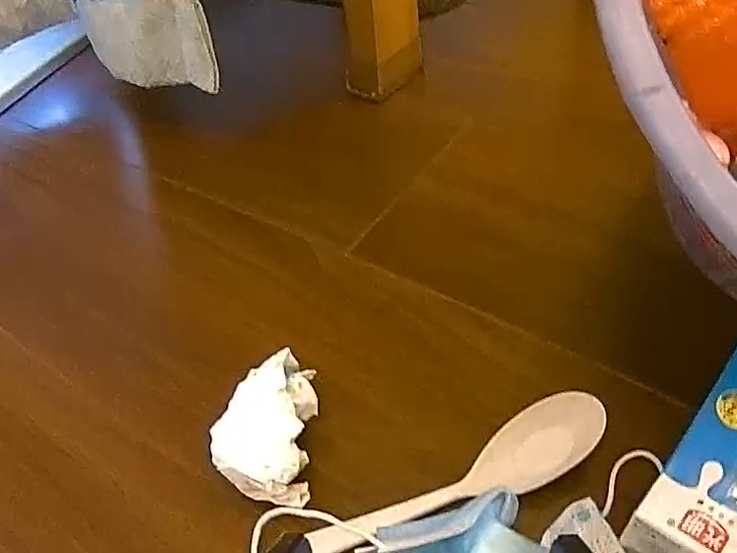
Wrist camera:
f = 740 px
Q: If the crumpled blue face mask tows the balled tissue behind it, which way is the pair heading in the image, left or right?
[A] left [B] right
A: B
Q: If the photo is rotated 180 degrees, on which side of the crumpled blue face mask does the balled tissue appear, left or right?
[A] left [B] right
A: B
